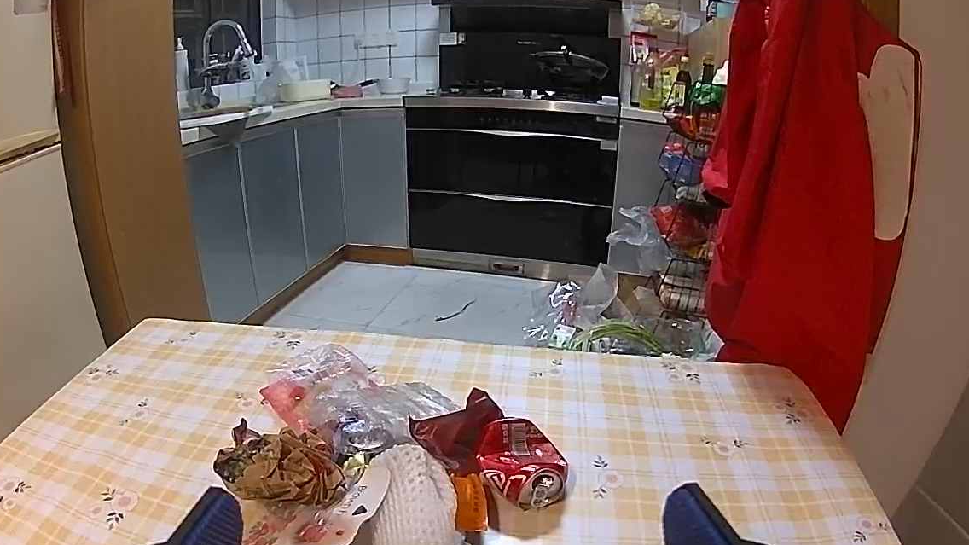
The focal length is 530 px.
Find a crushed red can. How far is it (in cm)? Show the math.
Location: (518, 460)
Edge pixels: (485, 428), (557, 500)
Size in the image = sqrt((557 - 485)**2 + (500 - 428)**2) = 102 px
Physical size ~ 10.8 cm
Depth = focal length * physical size / size in the image = 530 * 10.8 / 102 = 56.1 cm
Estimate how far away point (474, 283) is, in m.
2.277
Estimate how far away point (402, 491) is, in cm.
43.0
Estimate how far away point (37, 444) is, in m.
0.569
